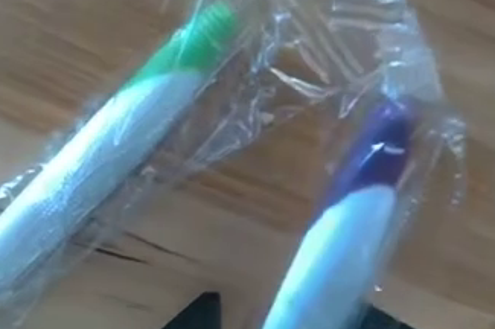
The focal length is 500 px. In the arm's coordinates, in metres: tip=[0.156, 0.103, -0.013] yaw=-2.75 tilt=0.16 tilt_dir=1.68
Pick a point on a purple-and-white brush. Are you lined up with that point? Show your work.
Purple-and-white brush: at (325, 276)
Where the gripper would land: (283, 307)
Gap right in the picture: about 0.007 m
Gap up in the picture: about 0.017 m
Picture right, in the arm's axes = (cos(yaw), sin(yaw)) = (cos(-2.75), sin(-2.75)) = (-0.924, -0.382)
Picture up, in the arm's axes = (-sin(yaw), cos(yaw)) = (0.382, -0.924)
Move = gap right * picture right + gap up * picture up = 0.007 * (-0.924, -0.382) + 0.017 * (0.382, -0.924) = (0.000, -0.018) m
New position = tip + move = (0.156, 0.103) + (0.000, -0.018) = (0.156, 0.085) m
Distance to move = sqrt(0.000^2 + (-0.018)^2) = 0.018 m
Lined up (within 0.02 m)? 0.018 < 0.02, so yes
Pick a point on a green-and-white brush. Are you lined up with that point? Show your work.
Green-and-white brush: at (66, 178)
Where the gripper would land: (283, 307)
Gap right in the picture: about -0.041 m
Gap up in the picture: about 0.032 m
Picture right, in the arm's axes = (cos(yaw), sin(yaw)) = (cos(-2.75), sin(-2.75)) = (-0.924, -0.382)
Picture up, in the arm's axes = (-sin(yaw), cos(yaw)) = (0.382, -0.924)
Move = gap right * picture right + gap up * picture up = -0.041 * (-0.924, -0.382) + 0.032 * (0.382, -0.924) = (0.050, -0.014) m
New position = tip + move = (0.156, 0.103) + (0.050, -0.014) = (0.206, 0.089) m
Distance to move = sqrt(0.050^2 + (-0.014)^2) = 0.052 m
Lined up (within 0.02 m)? 0.052 >= 0.02, so no
